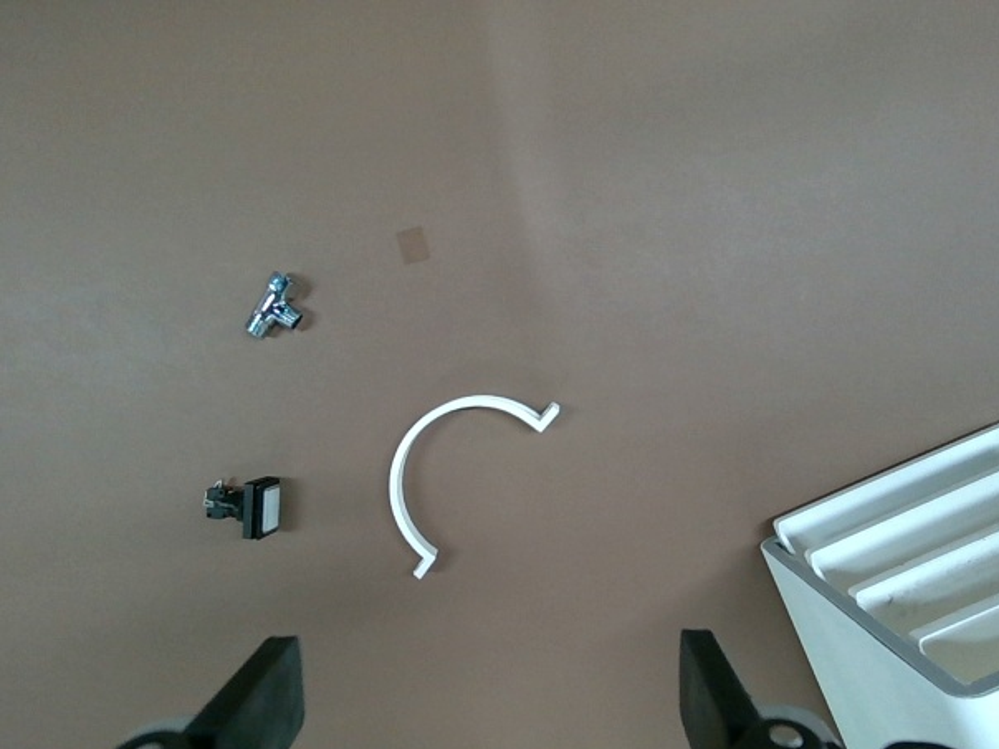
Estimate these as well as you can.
Operator: What vertical jog, in the end effector's frame, puts the fingertips in line with the curved white strip? Use centimeters. Round it. Say it as you would aloud.
Robot: Three centimetres up.
Operator: Measured only along the gripper's pointing direction, how far away from the fingertips is the curved white strip? Use centimeters. Round it. Say it as you would aloud.
Robot: Forty-two centimetres.
Operator: Lateral shift needed to align the end effector with the curved white strip? Use centimeters. Round it. Say it as you would aloud.
Robot: Four centimetres to the left.
